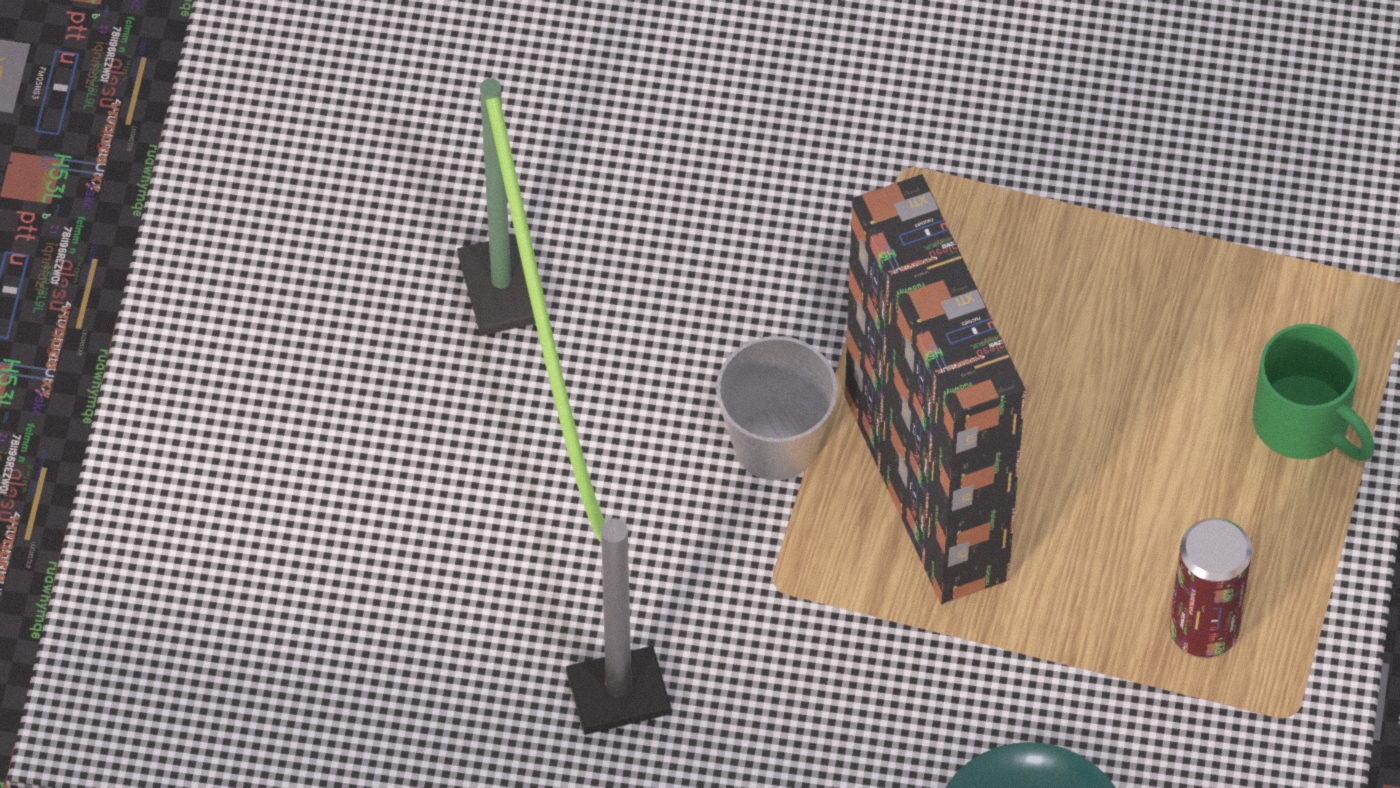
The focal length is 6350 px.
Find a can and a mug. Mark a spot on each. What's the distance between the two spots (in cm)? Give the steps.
Can: at (1210, 587), depth ≈ 469.2 cm
Mug: at (1309, 395), depth ≈ 490.3 cm
Difference across the image ≈ 17.0 cm
Depth difference = 490.3 − 469.2 = 21.1 cm
Distance = √(difference across the image² + depth difference²) = √(17.0² + 21.1²) = 27.1 cm
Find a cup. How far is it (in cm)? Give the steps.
Location: (776, 404)
Opposite edges: (746, 469), (795, 339)
Size in the image = √((795 − 746)² + (469 − 339)²) = 139 px
True size ≈ 10.7 cm
Depth = focal length × true size / size in the image = 6350 × 10.7 / 139 = 488.8 cm
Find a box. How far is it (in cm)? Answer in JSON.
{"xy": [932, 388], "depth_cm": 459.9}
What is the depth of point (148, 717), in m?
4.774
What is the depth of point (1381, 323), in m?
4.939
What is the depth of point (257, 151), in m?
5.017
